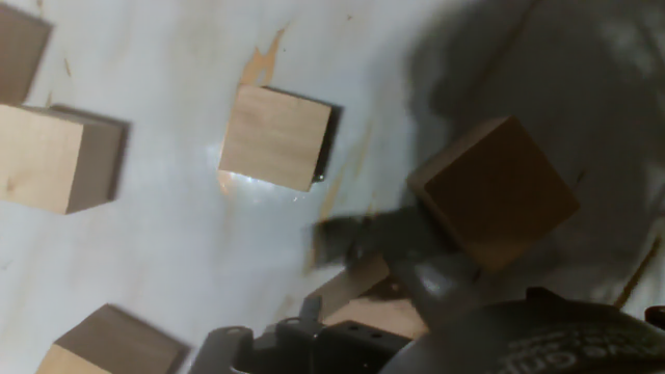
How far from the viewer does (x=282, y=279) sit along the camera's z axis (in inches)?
12.10

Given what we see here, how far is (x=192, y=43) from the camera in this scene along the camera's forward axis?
0.292m

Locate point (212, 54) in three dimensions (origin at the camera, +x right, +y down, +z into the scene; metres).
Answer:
(-0.079, -0.083, 0.293)

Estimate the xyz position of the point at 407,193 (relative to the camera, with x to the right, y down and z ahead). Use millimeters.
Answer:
(44, 3, 303)

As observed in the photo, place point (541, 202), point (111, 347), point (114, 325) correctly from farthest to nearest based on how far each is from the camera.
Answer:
point (114, 325)
point (111, 347)
point (541, 202)

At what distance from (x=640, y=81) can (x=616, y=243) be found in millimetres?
105

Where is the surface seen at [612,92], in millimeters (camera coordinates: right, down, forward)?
(174, -61, 300)

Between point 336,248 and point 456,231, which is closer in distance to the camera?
point 456,231

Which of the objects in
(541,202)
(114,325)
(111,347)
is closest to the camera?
(541,202)

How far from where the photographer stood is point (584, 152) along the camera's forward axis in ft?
0.994

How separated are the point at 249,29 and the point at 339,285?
167mm

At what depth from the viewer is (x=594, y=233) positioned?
308 mm

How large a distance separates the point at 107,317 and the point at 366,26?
0.798ft

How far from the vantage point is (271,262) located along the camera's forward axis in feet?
1.004

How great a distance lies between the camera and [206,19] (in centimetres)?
29.1

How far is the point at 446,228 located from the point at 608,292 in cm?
12.4

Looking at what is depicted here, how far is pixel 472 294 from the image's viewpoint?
310 mm

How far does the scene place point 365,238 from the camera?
306 millimetres

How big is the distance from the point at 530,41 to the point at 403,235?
0.146m

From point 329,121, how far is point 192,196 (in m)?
0.100

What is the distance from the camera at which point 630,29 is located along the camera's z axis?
0.975ft

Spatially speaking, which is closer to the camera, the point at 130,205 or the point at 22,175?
the point at 22,175

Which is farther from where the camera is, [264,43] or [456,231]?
[264,43]
